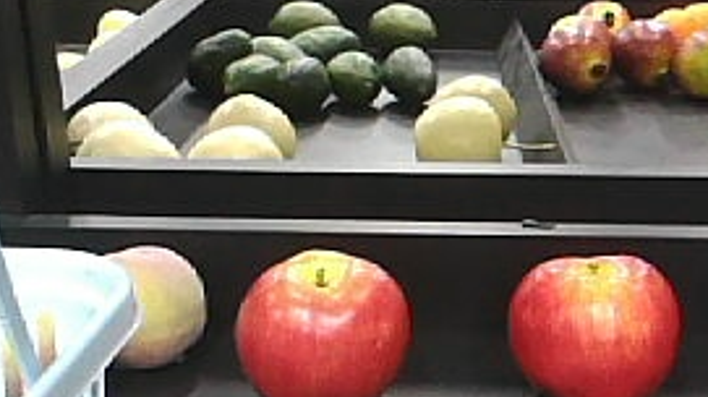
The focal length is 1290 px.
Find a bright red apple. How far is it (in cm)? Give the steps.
Location: (576, 66)
Endpoints: (539, 56), (610, 56)
Apparent span = 610 - 539 = 71 px
Physical span: about 7.5 cm
Distance = focal length * physical span / apparent span = 1290 * 7.5 / 71 = 136.3 cm
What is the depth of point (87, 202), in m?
0.924
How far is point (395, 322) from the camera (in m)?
0.722
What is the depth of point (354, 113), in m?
1.320
